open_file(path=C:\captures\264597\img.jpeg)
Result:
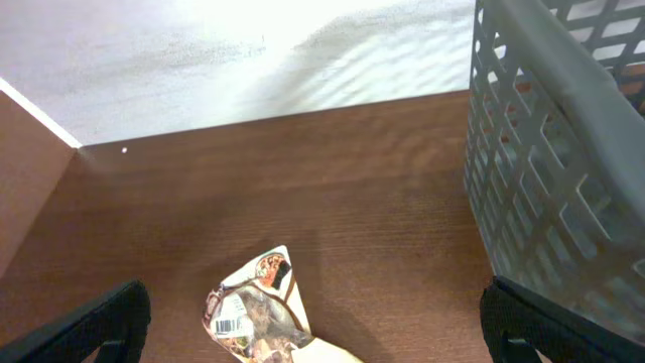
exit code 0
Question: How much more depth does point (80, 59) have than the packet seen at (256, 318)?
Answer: 14.6 cm

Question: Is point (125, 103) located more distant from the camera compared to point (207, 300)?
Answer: yes

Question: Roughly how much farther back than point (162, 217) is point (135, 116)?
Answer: 7.9 cm

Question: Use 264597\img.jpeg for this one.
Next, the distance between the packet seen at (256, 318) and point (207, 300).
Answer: 5.0 cm

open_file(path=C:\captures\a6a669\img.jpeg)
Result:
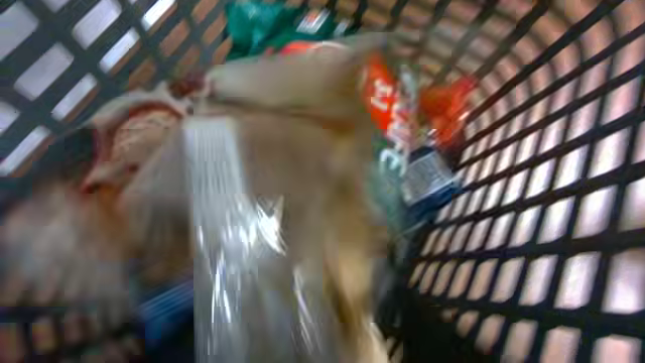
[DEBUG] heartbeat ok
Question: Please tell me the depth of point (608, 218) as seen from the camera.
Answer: 13.8 cm

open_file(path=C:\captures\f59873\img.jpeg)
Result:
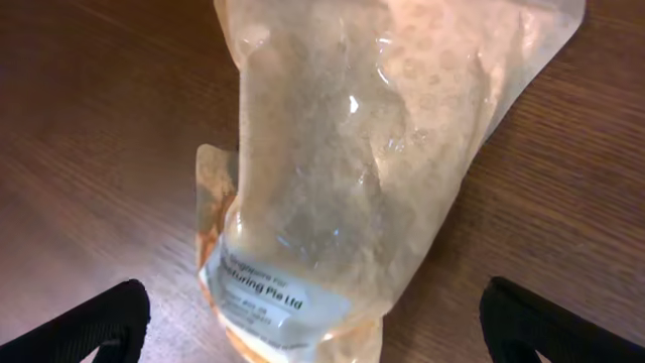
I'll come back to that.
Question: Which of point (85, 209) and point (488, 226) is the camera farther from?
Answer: point (85, 209)

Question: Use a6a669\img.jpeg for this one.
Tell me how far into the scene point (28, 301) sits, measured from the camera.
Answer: 19.0 cm

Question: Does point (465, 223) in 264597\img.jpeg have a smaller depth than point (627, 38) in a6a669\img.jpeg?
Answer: no

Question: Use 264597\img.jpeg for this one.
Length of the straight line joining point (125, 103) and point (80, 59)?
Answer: 8.4 cm

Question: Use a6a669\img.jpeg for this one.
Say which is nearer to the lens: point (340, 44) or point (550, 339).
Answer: point (550, 339)

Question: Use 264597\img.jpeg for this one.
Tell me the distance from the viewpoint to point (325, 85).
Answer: 50.3 cm

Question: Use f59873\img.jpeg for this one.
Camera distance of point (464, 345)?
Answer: 12.4 cm

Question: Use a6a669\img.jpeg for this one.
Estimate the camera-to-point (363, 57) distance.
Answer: 25.7 cm

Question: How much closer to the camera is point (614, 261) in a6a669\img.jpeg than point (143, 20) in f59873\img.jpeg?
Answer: 5.4 cm

